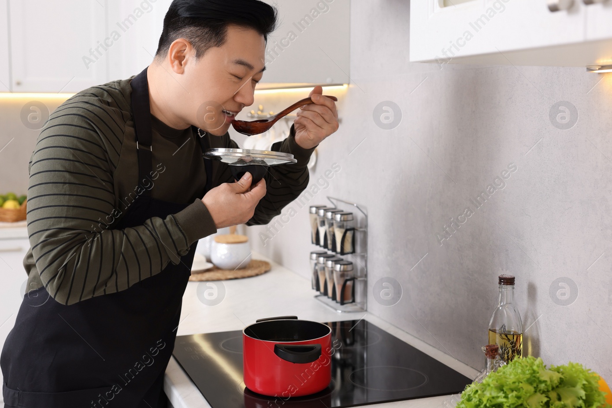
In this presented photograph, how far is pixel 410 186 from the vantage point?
61.0 inches

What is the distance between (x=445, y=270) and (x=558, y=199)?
394mm

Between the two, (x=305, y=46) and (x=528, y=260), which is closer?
(x=528, y=260)

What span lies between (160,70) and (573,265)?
33.1 inches

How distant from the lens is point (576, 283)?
41.0 inches

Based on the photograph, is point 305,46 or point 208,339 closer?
point 208,339

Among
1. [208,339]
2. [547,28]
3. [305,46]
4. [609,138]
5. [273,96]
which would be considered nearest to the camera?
[547,28]

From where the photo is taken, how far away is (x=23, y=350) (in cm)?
119

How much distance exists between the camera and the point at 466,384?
1.21 metres

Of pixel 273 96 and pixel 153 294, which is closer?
pixel 153 294

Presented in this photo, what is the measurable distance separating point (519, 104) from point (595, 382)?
1.83 ft

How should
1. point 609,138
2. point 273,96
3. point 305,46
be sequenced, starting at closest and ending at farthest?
point 609,138
point 305,46
point 273,96

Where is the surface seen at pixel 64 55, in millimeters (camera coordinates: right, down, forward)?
(-1091, -671, 2803)

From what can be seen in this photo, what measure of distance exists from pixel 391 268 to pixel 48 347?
873 mm

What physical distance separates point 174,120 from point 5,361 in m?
0.59

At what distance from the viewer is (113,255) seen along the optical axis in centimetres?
104

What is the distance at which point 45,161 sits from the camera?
103 cm

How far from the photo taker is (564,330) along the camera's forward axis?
42.4 inches

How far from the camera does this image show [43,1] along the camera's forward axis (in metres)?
2.76

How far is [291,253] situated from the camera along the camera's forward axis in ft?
7.78

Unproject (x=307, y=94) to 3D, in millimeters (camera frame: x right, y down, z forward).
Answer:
(4, -368, 2096)

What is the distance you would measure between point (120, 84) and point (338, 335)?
0.78 m

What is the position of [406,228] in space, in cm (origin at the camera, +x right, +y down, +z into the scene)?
(26, 6, 158)
